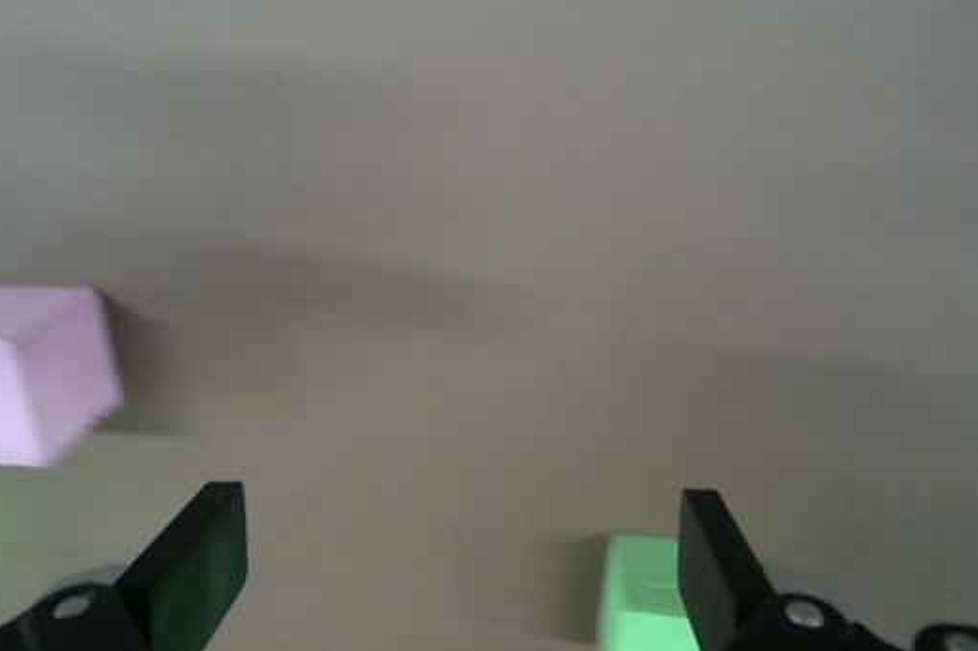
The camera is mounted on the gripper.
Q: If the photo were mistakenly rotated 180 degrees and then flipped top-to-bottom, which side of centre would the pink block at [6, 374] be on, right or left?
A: Right
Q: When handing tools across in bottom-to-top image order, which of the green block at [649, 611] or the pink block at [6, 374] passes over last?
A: The pink block
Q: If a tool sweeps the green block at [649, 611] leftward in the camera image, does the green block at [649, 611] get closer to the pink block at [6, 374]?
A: Yes
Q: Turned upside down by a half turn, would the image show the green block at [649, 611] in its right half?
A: No
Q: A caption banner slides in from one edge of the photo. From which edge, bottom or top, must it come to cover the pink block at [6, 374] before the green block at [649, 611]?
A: Top
